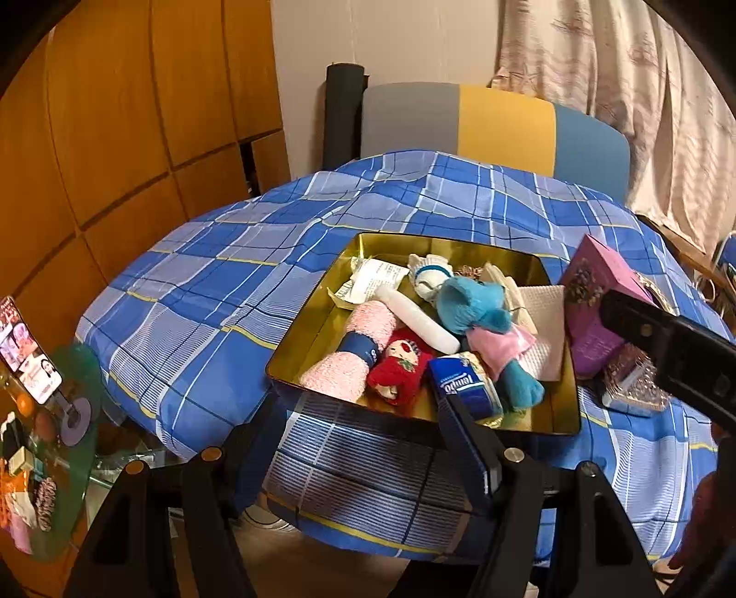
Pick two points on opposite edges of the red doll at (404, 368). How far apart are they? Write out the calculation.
True size: about 4.0 cm
Edges: (382, 356), (421, 378)
Size in pixels = sqrt((421 - 382)^2 + (378 - 356)^2) = 45 px
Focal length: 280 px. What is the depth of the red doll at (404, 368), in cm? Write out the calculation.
Distance = focal length * true size / size in pixels = 280 * 4.0 / 45 = 24.9 cm
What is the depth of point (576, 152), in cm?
68.0
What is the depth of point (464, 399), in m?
0.22
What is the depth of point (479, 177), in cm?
65.4
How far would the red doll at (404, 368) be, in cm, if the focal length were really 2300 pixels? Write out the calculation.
Distance = focal length * true size / size in pixels = 2300 * 4.0 / 45 = 204.4 cm
